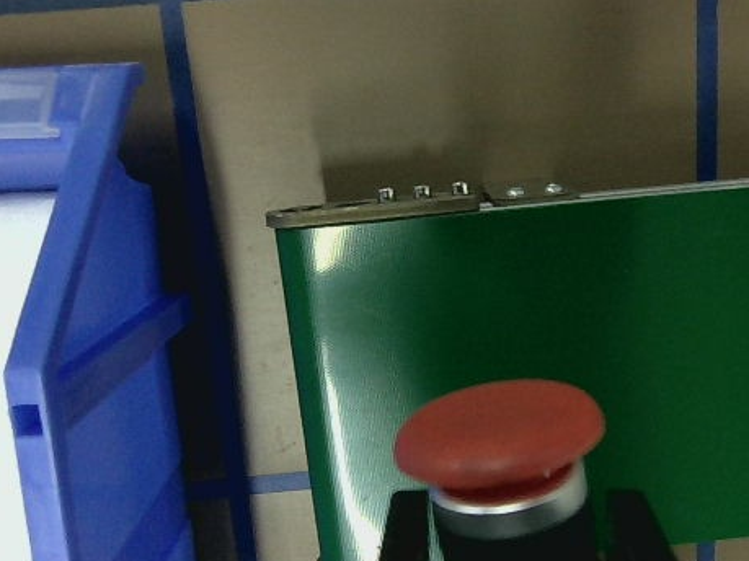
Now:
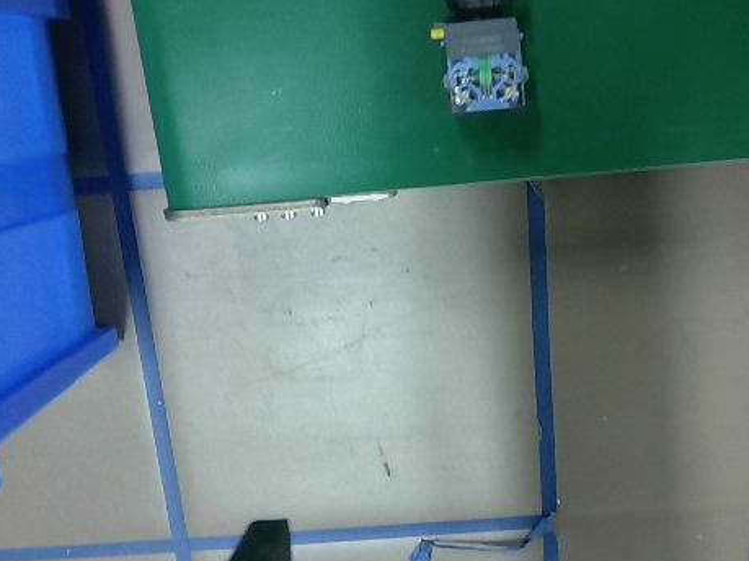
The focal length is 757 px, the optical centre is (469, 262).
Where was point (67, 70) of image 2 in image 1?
[183, 368]
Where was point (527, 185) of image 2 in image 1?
hidden
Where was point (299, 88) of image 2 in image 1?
hidden
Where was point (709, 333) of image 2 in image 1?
out of view
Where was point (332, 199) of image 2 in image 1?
hidden
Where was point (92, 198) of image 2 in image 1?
[206, 503]
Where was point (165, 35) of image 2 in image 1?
[330, 387]
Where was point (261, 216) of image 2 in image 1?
out of view
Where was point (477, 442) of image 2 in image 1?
out of view
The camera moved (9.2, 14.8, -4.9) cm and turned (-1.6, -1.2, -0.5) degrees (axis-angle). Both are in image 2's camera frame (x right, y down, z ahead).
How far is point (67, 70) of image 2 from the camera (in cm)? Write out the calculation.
Same point in image 1: (183, 368)
Lens distortion: small
With the camera's turn undone = (183, 368) rotated by (1.6, 1.2, 0.5) degrees = (201, 343)
Disparity in y = 343 - 70 = 273 px
Pixels from centre = 343 - 262 = 81 px
Depth = (focal length * move down - pixels from centre * move ahead) / disparity = (757 * 14.8 - 81 * (-4.9)) / 273 = (11203.6 - (-396.9)) / 273 = 11600.5 / 273 = 42.5 cm
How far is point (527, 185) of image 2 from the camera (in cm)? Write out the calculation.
Same point in image 1: hidden, so can't triangulate
Depth ≈ 44.1 cm
